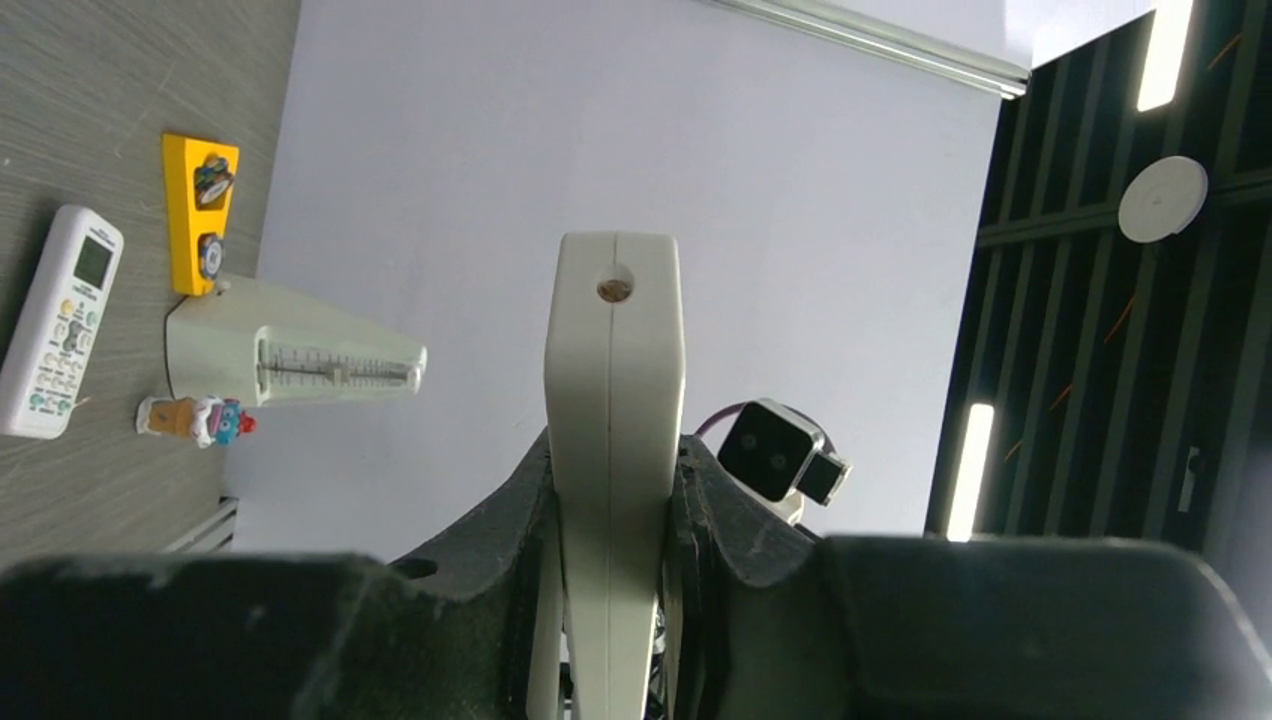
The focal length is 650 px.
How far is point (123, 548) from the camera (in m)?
0.514
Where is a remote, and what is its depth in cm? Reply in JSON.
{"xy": [45, 359], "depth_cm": 35.3}
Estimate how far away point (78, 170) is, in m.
0.388
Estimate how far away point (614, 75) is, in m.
0.814
